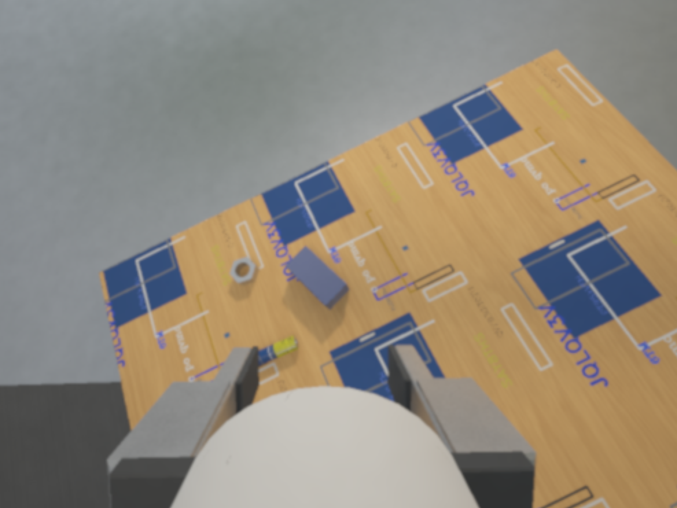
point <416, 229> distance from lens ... 396 mm
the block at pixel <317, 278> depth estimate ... 368 mm
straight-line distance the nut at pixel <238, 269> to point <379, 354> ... 175 mm
